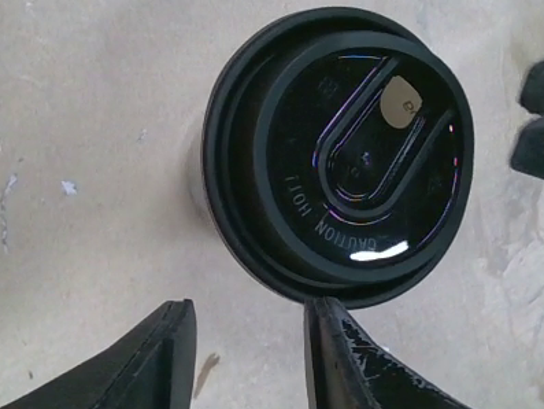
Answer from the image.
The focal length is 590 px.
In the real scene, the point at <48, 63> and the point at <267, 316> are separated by 0.142 m, point to point.
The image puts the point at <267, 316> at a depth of 0.268 m.
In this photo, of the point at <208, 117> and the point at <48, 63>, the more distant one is the point at <48, 63>.
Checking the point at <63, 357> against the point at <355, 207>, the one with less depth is the point at <355, 207>.
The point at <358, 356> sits 0.104 m from the camera.
